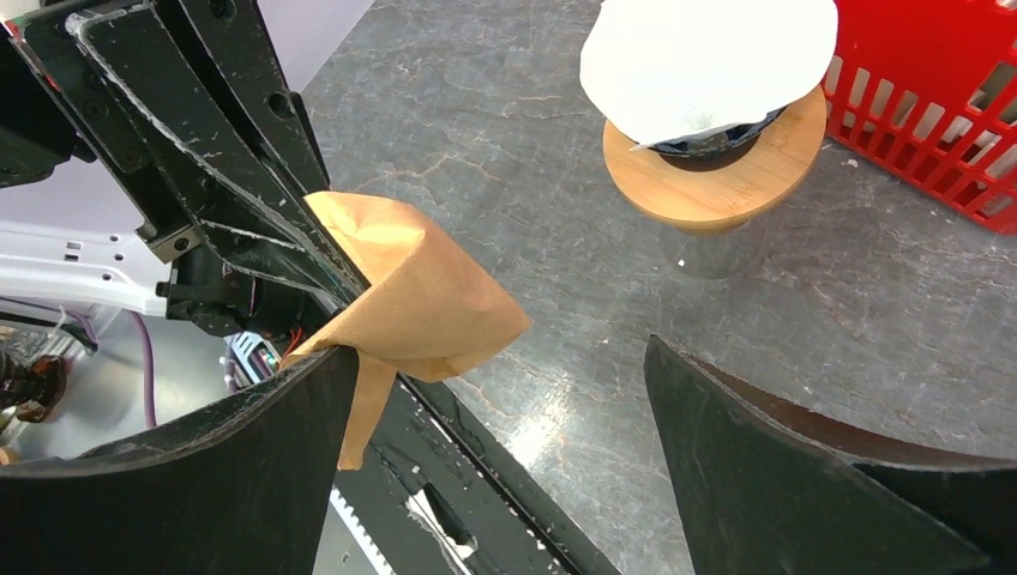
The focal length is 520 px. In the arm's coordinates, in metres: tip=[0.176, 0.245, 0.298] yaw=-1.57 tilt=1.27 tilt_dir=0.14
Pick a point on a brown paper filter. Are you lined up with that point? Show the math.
Brown paper filter: at (435, 318)
Going straight down, the gripper lands at: (652, 430)
Gap right in the picture: about -0.016 m
Gap up in the picture: about 0.009 m
Picture right, in the arm's axes = (cos(yaw), sin(yaw)) = (cos(-1.57), sin(-1.57)) = (0.001, -1.000)
Picture up, in the arm's axes = (-sin(yaw), cos(yaw)) = (1.000, 0.001)
Move = gap right * picture right + gap up * picture up = -0.016 * (0.001, -1.000) + 0.009 * (1.000, 0.001) = (0.009, 0.016) m
New position = tip + move = (0.176, 0.245) + (0.009, 0.016) = (0.185, 0.261) m
Length of the move = sqrt(0.009^2 + 0.016^2) = 0.018 m
Lined up (within 0.02 m)? 0.018 < 0.02, so yes
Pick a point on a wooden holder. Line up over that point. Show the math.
Wooden holder: at (704, 203)
Going straight down, the gripper lands at: (652, 430)
Gap right in the picture: about 0.062 m
Gap up in the picture: about 0.106 m
Picture right, in the arm's axes = (cos(yaw), sin(yaw)) = (cos(-1.57), sin(-1.57)) = (0.001, -1.000)
Picture up, in the arm's axes = (-sin(yaw), cos(yaw)) = (1.000, 0.001)
Move = gap right * picture right + gap up * picture up = 0.062 * (0.001, -1.000) + 0.106 * (1.000, 0.001) = (0.106, -0.062) m
New position = tip + move = (0.176, 0.245) + (0.106, -0.062) = (0.282, 0.183) m
Length of the move = sqrt(0.106^2 + (-0.062)^2) = 0.123 m
Lined up before the move (within 0.02 m)? 0.123 >= 0.02, so no
